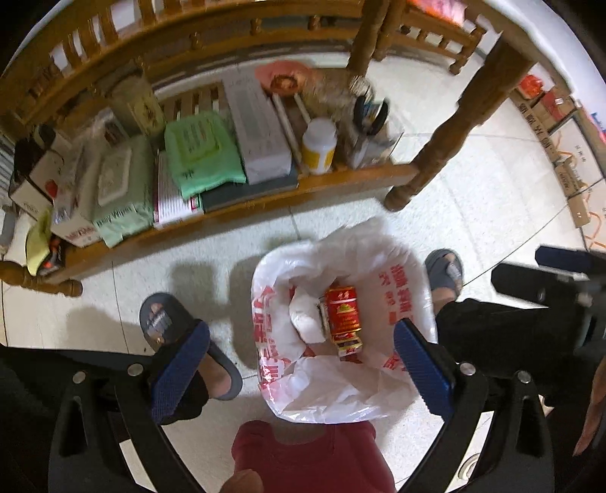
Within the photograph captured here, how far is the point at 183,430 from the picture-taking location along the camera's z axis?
396 mm

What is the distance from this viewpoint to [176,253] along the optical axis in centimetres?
49.0

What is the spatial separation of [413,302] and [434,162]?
0.250m

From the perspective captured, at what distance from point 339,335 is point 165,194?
0.392m

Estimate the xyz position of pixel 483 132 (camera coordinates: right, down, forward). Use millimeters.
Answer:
(844, -566, 709)

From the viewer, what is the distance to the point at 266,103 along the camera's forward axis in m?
0.315

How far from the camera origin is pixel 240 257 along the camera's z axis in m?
0.500

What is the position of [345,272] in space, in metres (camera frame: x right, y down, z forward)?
(0.068, 0.026, 0.352)

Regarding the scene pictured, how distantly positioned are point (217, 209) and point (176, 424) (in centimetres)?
52.5

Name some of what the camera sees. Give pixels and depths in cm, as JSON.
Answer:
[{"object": "yellow label", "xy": [309, 156], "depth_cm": 31.9}, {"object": "red cigarette pack", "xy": [342, 313], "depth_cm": 42.3}, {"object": "low wooden shelf", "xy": [227, 212], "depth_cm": 34.3}, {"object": "dark slipper", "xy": [166, 326], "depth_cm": 38.4}, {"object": "green pouch", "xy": [200, 155], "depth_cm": 28.8}, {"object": "long white box", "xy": [256, 129], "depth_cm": 29.9}]

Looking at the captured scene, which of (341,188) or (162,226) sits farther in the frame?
(341,188)

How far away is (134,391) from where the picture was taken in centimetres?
5.2

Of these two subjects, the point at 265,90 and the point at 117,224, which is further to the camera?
the point at 265,90

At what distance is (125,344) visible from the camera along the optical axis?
0.426 metres

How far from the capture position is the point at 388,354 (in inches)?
13.48

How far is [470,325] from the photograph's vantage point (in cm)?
28.9

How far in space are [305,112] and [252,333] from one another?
1.531ft

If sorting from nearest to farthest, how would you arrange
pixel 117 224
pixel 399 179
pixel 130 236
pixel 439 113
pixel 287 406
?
pixel 287 406 → pixel 117 224 → pixel 130 236 → pixel 399 179 → pixel 439 113
